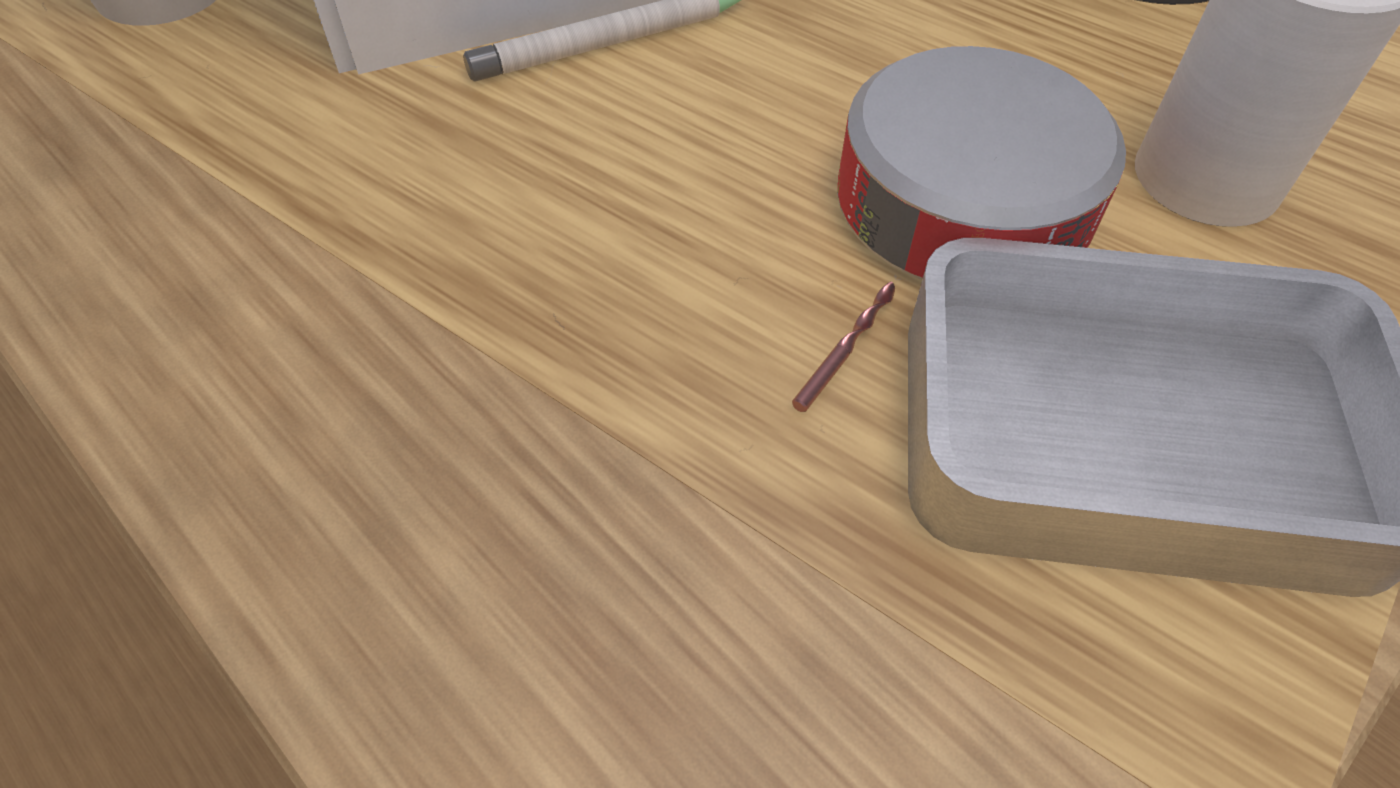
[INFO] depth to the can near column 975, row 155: 29cm
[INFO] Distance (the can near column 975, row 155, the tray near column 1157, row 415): 9cm
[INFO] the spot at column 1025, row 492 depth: 23cm
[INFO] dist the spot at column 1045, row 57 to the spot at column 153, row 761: 119cm
